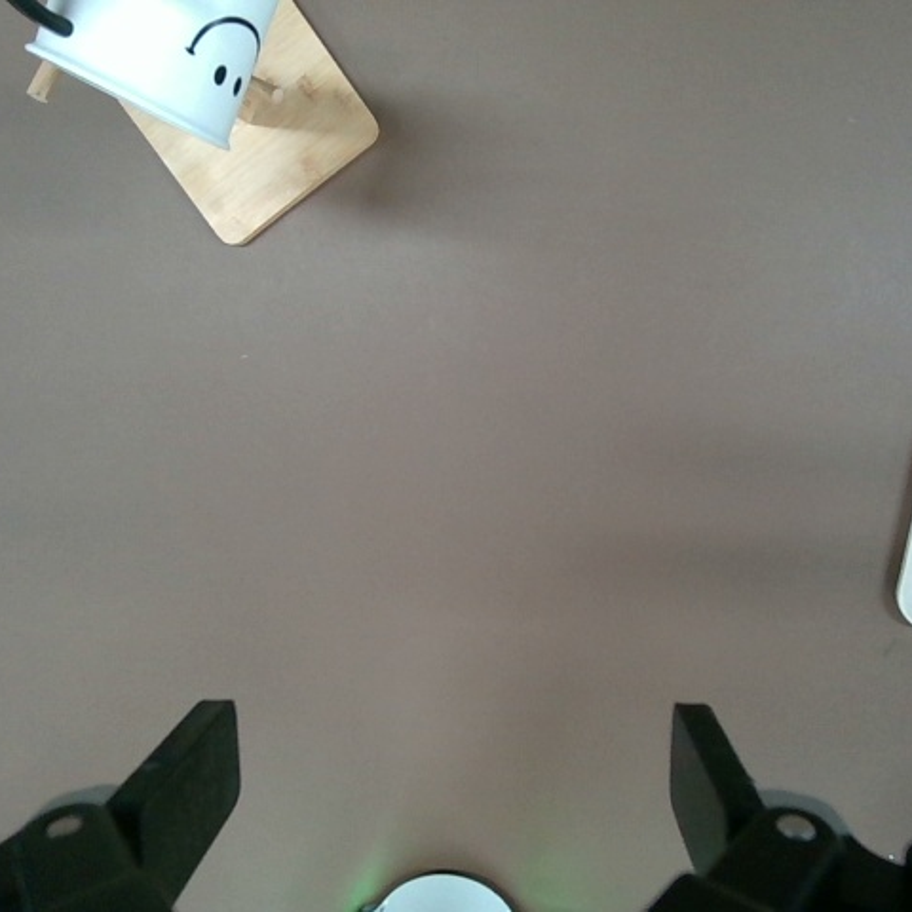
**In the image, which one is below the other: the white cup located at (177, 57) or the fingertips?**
The fingertips.

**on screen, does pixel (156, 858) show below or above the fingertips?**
Below.

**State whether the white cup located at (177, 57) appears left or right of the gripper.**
Left.

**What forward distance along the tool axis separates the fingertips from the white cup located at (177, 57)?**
Around 18.8 centimetres.

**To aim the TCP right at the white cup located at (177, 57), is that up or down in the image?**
Up.

